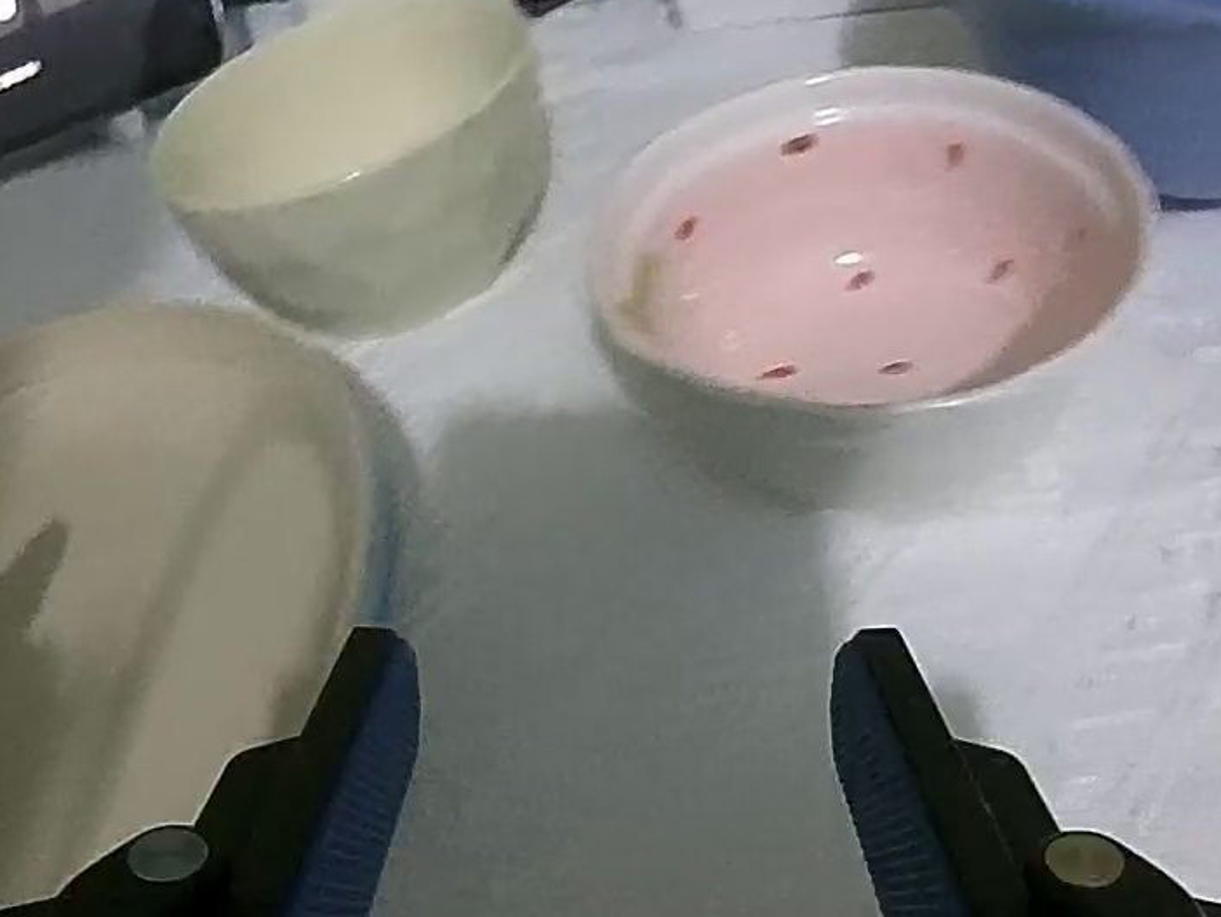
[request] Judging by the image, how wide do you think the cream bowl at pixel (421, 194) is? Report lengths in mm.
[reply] 100
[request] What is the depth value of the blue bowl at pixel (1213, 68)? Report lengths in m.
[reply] 0.215
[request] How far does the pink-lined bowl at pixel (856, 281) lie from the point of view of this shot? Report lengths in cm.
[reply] 27.0
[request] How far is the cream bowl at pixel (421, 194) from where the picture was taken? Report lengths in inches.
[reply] 10.4
